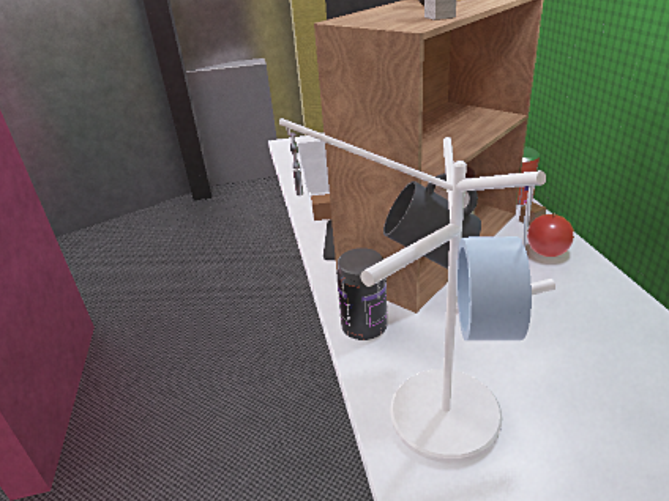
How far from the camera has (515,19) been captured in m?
0.874

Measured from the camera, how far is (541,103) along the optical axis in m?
1.304

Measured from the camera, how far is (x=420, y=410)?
652mm

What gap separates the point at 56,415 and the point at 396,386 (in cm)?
157.4

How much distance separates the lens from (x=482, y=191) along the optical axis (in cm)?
107.9

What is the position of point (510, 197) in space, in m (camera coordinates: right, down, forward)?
(0.362, -0.109, 1.041)

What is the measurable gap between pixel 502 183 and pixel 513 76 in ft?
1.950

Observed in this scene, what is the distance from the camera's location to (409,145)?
26.82 inches

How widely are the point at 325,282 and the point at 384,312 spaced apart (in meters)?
0.175

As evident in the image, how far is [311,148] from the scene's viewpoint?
1.416 m

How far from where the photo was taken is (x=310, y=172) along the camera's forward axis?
4.220ft

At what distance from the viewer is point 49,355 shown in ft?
6.112

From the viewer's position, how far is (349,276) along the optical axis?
0.723 m

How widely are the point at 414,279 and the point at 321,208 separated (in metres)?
0.358

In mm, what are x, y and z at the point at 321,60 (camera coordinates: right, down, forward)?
(-17, -263, 713)

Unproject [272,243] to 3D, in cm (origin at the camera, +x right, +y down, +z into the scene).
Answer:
(-33.6, -4.0, 285.0)
